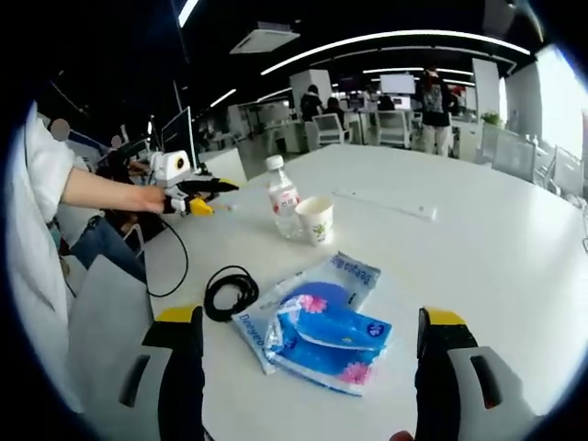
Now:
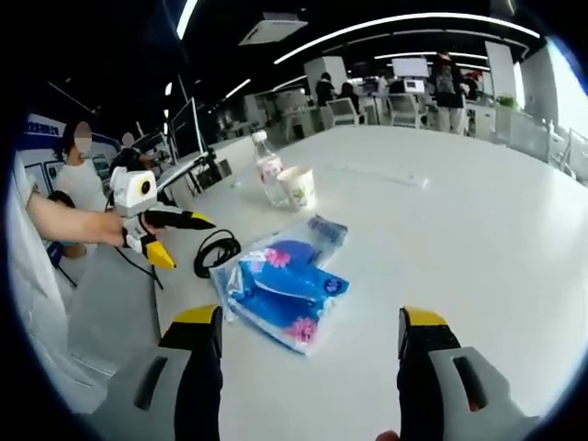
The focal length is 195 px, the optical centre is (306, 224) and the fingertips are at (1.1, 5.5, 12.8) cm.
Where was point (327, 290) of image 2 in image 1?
[371, 334]
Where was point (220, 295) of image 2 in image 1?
[253, 345]
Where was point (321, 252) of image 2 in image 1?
[354, 294]
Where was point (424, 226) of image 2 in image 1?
[441, 261]
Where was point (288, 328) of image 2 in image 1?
[339, 374]
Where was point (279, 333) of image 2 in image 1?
[330, 380]
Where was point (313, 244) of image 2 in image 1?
[344, 286]
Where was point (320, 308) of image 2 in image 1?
[375, 355]
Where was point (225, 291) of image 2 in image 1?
[260, 343]
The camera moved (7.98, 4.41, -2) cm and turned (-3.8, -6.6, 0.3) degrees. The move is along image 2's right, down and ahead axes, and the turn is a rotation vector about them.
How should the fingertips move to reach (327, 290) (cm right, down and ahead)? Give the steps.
Match in image 1: (371, 334)
Lens distortion: too large to triangulate
Depth ~ 21.9 cm
Right of the camera ~ 2.5 cm
Down from the camera ~ 7.8 cm
Offset = (right, down, depth) - fingertips = (2.5, 7.8, 21.9) - (1.1, 5.5, 12.8) = (1.4, 2.3, 9.1) cm
Is that point where the fingertips would close? no
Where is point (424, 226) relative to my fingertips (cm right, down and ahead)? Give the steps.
Match in image 1: (441, 261)
Lens distortion: too large to triangulate
Depth ~ 27.7 cm
Right of the camera ~ 19.2 cm
Down from the camera ~ 0.4 cm
Offset = (right, down, depth) - fingertips = (19.2, 0.4, 27.7) - (1.1, 5.5, 12.8) = (18.1, -5.1, 14.9) cm
Is that point where the fingertips would close? no
